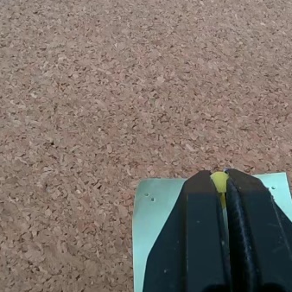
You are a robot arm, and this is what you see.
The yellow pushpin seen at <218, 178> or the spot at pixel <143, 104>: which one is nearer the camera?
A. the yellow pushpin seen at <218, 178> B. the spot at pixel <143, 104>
A.
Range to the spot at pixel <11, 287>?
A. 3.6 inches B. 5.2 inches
A.
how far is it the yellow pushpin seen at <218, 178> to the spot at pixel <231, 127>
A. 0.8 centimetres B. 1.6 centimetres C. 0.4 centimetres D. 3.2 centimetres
D.
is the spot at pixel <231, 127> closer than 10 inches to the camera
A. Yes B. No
A.
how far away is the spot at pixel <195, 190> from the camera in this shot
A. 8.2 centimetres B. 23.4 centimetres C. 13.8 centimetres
A.
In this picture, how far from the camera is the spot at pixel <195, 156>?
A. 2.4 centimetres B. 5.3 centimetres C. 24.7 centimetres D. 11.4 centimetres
D.
